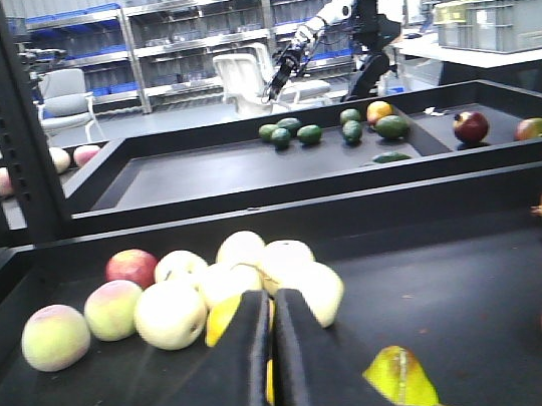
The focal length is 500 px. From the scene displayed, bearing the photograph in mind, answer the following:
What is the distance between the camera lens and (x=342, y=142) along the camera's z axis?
141.9 centimetres

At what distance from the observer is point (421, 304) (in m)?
0.634

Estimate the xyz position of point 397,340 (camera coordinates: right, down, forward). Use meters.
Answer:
(0.145, 0.158, 0.573)

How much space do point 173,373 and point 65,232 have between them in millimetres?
438

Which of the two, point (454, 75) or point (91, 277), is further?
point (454, 75)

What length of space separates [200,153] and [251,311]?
57.83 inches

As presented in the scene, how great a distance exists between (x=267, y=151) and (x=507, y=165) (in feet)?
2.246

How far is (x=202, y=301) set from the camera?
2.066ft

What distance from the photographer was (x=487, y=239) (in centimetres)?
76.9

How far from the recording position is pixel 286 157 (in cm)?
136.2

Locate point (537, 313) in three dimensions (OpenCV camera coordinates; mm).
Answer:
(309, 128, 583)

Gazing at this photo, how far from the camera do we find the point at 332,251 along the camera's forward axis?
81.1 centimetres

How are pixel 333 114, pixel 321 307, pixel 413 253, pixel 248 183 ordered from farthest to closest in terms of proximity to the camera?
pixel 333 114
pixel 248 183
pixel 413 253
pixel 321 307

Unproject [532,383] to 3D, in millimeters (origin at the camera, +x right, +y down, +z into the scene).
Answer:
(251, 174, 483)

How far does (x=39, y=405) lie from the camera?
0.565 m

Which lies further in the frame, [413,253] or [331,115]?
[331,115]

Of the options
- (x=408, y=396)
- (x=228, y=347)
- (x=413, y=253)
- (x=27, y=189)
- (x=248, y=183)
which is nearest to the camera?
(x=228, y=347)

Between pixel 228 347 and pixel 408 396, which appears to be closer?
pixel 228 347

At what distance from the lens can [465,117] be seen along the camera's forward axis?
3.912ft

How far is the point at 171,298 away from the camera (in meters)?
0.606

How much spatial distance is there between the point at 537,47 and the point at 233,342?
2391mm

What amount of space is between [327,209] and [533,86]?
77.63 inches

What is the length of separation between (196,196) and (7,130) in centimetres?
32.8
